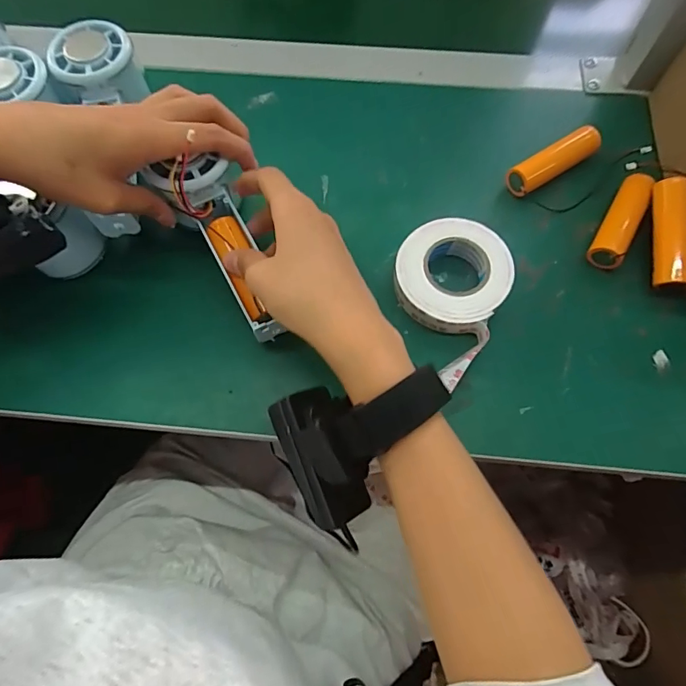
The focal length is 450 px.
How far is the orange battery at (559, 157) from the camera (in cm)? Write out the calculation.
Edges: (507, 189), (600, 133)
Actual span ~ 8.0 cm
Span in the image = sqrt((600 - 507)**2 + (189 - 133)**2) = 109 px
Distance = focal length * actual span / span in the image = 450 * 8.0 / 109 = 33.0 cm
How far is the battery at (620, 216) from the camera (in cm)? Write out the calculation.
Edges: (645, 174), (598, 268)
Actual span ~ 7.4 cm
Span in the image = sqrt((645 - 598)**2 + (268 - 174)**2) = 105 px
Distance = focal length * actual span / span in the image = 450 * 7.4 / 105 = 31.7 cm
